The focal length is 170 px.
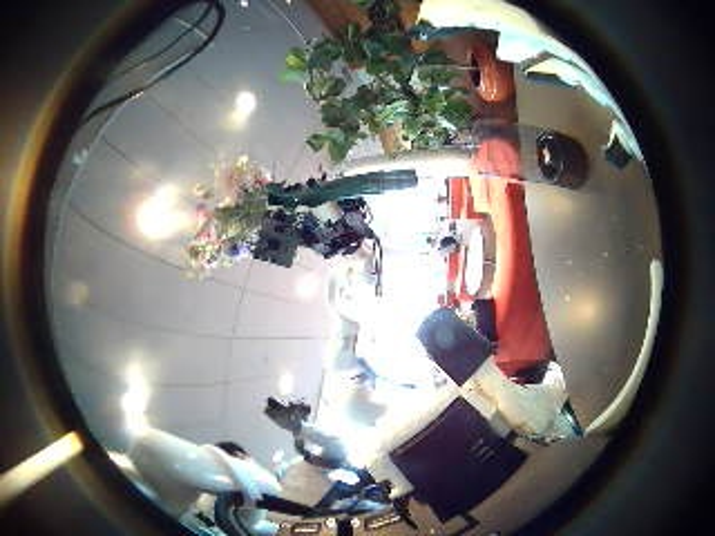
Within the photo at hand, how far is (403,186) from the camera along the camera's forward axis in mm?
219

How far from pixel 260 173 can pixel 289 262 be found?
0.694 ft

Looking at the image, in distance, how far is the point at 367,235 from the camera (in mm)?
402

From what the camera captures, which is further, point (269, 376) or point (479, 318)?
point (269, 376)

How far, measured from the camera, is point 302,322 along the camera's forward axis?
2356 millimetres

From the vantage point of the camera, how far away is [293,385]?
7.107 ft

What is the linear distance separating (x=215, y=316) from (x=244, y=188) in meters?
1.566

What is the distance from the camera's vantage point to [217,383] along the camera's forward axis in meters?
1.173

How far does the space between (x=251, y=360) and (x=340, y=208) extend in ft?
6.923

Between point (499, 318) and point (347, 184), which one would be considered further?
point (499, 318)

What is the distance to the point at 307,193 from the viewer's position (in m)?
0.247

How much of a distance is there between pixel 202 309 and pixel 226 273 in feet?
1.329

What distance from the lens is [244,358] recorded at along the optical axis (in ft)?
4.936

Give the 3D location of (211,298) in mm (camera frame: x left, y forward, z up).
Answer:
(1273, 1221, -308)

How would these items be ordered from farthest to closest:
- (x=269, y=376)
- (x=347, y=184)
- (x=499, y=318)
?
(x=269, y=376), (x=499, y=318), (x=347, y=184)

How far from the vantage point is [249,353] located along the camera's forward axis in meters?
1.565

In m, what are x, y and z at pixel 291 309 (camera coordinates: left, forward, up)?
(0.819, 2.157, -0.611)

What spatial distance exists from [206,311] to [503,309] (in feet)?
7.316

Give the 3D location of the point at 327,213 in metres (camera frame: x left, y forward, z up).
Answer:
(0.039, 0.257, 0.079)

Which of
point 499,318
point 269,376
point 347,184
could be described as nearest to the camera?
point 347,184

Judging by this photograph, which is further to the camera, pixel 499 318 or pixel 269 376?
pixel 269 376

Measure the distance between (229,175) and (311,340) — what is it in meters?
2.730

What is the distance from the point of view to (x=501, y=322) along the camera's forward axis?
750mm
